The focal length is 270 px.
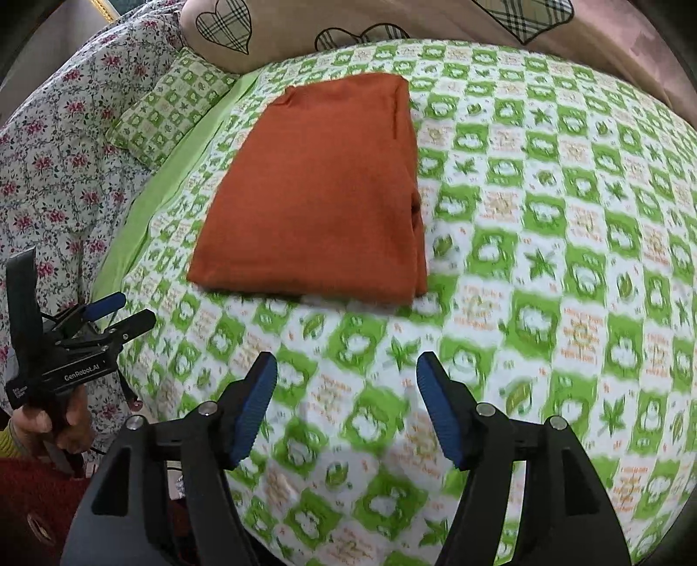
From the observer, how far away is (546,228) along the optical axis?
0.529ft

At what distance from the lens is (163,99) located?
1.443ft

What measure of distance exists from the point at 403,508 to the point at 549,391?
11.3 centimetres

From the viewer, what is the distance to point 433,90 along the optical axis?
0.257 metres

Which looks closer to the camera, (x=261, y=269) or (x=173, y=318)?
(x=261, y=269)

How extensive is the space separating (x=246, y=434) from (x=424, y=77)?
41.3 cm

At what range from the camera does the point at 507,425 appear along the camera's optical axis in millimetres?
64

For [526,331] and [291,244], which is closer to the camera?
[526,331]

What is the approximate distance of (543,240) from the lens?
16.0 cm

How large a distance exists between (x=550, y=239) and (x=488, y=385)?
0.391ft

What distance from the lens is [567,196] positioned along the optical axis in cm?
16.0

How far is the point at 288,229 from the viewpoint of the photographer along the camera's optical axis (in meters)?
0.215

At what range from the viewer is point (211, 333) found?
0.243 m

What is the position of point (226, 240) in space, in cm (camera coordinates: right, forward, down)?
(-11.7, 24.1, -4.6)

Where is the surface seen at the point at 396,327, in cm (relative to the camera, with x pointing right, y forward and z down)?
(3.6, 18.7, 2.8)

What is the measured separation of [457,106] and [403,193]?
180 millimetres

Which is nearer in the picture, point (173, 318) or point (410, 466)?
point (410, 466)
